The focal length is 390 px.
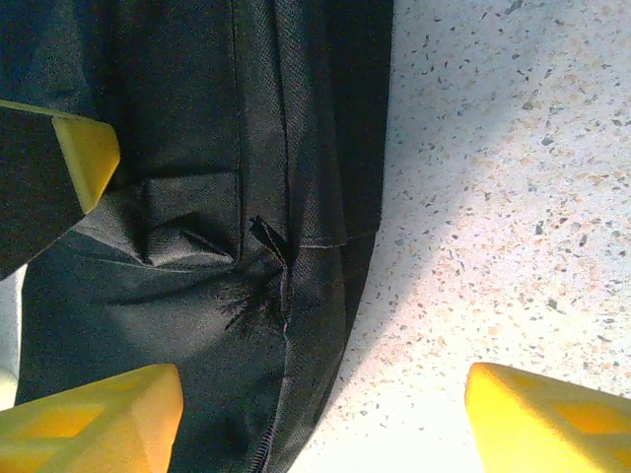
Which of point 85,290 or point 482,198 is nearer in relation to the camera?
point 482,198

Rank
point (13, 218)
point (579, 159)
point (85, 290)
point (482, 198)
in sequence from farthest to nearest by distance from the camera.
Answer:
point (85, 290), point (482, 198), point (579, 159), point (13, 218)

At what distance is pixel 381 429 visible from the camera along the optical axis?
0.20 metres

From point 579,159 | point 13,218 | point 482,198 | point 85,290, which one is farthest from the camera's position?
point 85,290

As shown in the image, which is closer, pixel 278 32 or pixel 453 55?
pixel 278 32

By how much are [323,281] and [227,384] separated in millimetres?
91

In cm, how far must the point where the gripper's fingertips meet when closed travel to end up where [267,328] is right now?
8.5

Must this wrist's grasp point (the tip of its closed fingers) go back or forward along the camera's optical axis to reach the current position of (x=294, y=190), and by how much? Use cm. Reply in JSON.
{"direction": "forward", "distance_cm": 5.0}

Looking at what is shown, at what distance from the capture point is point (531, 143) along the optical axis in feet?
0.53

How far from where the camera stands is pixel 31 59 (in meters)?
0.20

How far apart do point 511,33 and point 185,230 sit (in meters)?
0.17

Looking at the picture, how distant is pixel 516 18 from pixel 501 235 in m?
0.09

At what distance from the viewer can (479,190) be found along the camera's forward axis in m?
0.17

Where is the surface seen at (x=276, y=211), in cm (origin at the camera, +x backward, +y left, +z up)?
(-15.2, 1.6, 1.1)

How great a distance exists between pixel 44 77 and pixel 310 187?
0.517 ft

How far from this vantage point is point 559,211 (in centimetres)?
15.7

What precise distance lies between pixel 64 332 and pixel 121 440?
10.13 inches

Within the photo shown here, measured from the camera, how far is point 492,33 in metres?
0.17

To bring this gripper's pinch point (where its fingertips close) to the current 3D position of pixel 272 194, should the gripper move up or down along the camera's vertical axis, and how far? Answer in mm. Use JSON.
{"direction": "up", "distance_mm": 53}

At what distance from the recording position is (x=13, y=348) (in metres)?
0.49

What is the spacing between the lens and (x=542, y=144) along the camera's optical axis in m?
0.16

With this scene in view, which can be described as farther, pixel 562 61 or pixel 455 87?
pixel 455 87

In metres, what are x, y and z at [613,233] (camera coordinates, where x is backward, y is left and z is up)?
(-0.147, -0.115, 0.003)

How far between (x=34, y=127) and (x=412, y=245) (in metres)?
0.16

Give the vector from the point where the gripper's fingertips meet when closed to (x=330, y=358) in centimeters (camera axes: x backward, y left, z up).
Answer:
(-6.5, -0.4, -1.4)

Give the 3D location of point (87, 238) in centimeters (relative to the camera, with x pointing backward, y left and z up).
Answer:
(-23.6, 14.2, 0.1)

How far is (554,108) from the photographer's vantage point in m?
0.16
